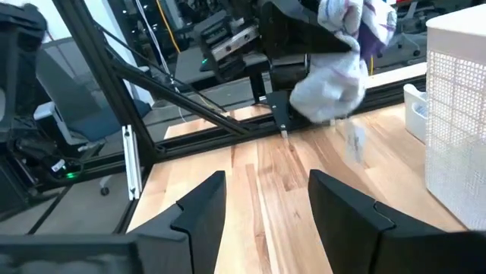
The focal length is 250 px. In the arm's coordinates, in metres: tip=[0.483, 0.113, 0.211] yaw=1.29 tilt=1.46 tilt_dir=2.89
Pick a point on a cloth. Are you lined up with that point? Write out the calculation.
Cloth: pixel (360, 20)
Going straight down, the gripper lands: below the image
Error right in the image ~ 0.088 m
Error up in the image ~ 0.115 m
Image right, in the arm's axes = (cos(yaw), sin(yaw)) = (cos(1.29), sin(1.29)) = (0.277, 0.961)
Image up, in the arm's axes = (-sin(yaw), cos(yaw)) = (-0.961, 0.277)
Move = error right * image right + error up * image up = 0.088 * (0.277, 0.961) + 0.115 * (-0.961, 0.277) = (-0.086, 0.116) m
Target = tip + move = (0.483, 0.113) + (-0.086, 0.116) = (0.397, 0.229) m
Distance to move = sqrt((-0.086)**2 + 0.116**2) = 0.144 m
Lined up (within 0.02 m)? 0.144 >= 0.02, so no
